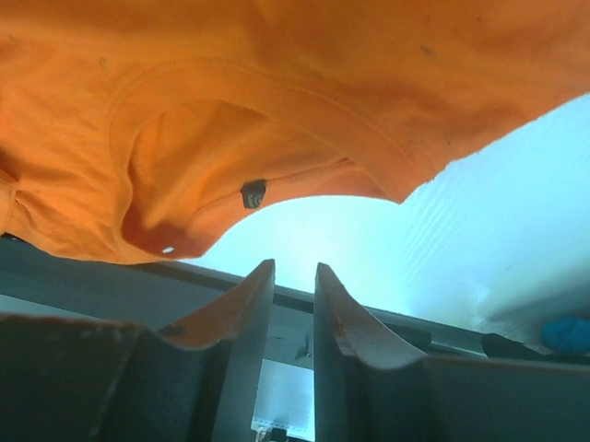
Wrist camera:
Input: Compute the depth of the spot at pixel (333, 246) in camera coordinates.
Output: 23.5 centimeters
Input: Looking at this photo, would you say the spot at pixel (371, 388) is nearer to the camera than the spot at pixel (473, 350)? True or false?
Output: True
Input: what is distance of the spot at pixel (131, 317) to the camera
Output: 34.7 centimeters
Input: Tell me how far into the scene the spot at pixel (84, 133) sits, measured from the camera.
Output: 18.8 centimeters
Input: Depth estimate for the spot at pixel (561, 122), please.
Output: 15.0 centimeters
